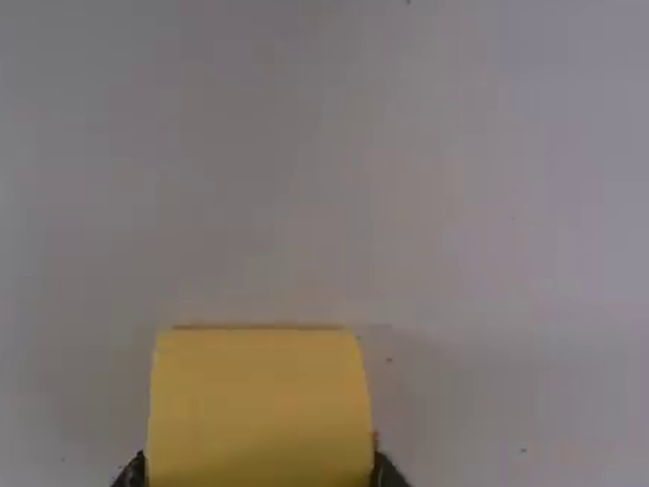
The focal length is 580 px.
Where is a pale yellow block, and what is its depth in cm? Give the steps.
Pixel: (261, 449)
Edges: (149, 479), (368, 479)
Size in pixels = 368 − 149 = 219 px
Actual size ≈ 3.1 cm
Depth = focal length × actual size ÷ size in pixels = 580 × 3.1 ÷ 219 = 8.2 cm
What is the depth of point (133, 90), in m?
0.082
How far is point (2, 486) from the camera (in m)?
0.110
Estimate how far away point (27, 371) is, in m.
0.100
